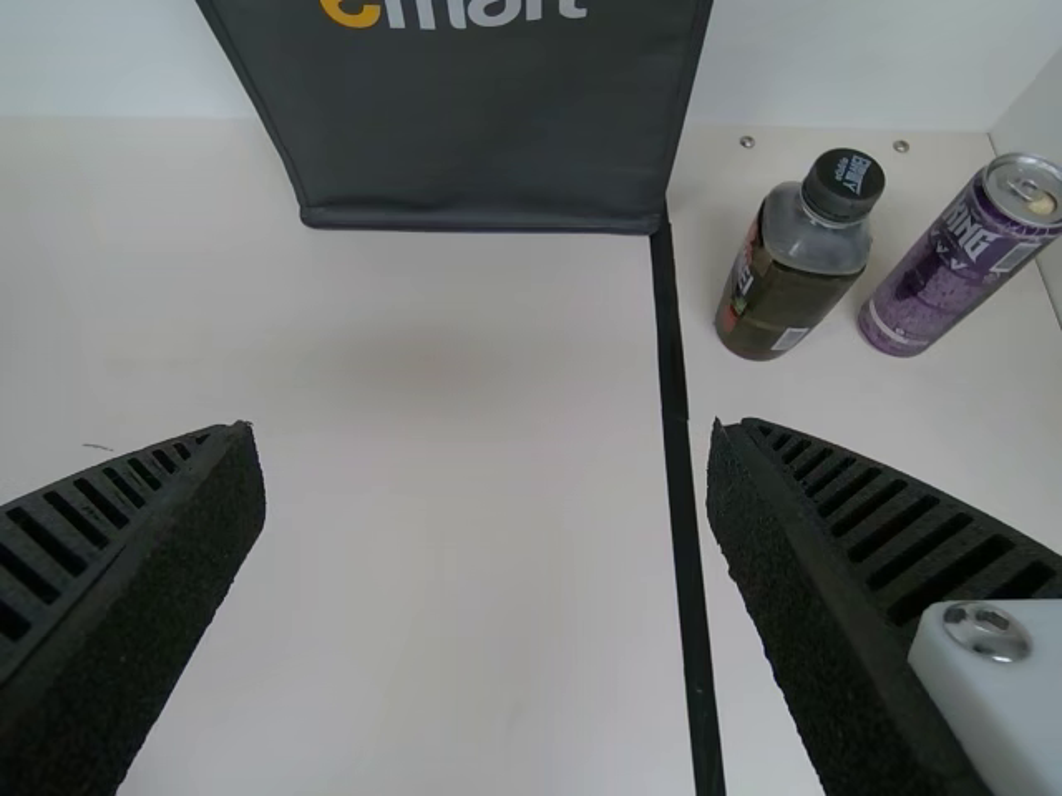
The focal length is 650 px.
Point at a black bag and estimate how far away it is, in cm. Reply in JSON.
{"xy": [415, 115], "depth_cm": 44.6}
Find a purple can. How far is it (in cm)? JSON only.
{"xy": [1004, 216], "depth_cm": 36.7}
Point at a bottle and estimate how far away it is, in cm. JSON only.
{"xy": [805, 249], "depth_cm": 38.3}
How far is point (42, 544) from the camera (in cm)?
7.9
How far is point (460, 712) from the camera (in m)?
0.390
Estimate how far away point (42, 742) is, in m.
0.061
